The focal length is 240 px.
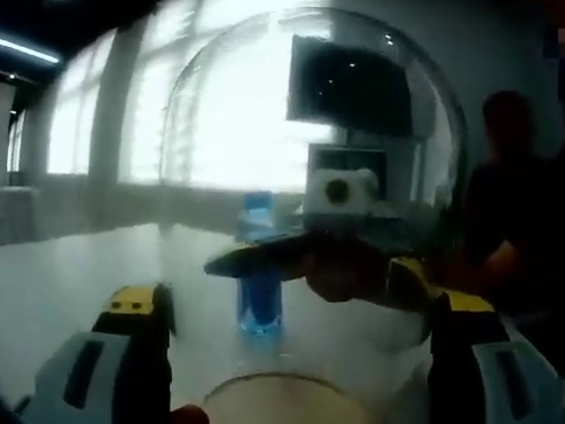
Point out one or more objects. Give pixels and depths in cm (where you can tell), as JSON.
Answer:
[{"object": "cover", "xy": [310, 148]}, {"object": "white table", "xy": [34, 285]}, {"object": "blue label", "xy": [263, 297], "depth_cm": 32.9}]

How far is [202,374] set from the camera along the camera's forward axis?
0.235 metres

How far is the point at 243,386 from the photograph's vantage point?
0.205 metres

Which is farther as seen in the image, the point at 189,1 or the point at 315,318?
the point at 189,1

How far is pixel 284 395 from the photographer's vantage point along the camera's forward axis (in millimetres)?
193

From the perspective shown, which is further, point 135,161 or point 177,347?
point 135,161

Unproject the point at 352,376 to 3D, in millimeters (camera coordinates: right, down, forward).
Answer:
(77, 199, 234)

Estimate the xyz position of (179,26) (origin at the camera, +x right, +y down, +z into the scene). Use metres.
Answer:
(-0.909, -1.481, 1.447)

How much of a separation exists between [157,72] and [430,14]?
1993 millimetres

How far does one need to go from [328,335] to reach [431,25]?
62.91 inches

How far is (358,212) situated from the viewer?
230 mm

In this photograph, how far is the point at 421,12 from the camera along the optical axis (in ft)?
2.984

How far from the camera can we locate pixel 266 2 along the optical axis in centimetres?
122.9

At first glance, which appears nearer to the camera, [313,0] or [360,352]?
[360,352]

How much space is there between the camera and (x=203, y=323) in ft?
1.172

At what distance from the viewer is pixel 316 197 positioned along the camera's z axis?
242 mm

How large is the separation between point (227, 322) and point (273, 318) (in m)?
0.086

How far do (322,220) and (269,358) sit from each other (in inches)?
7.86
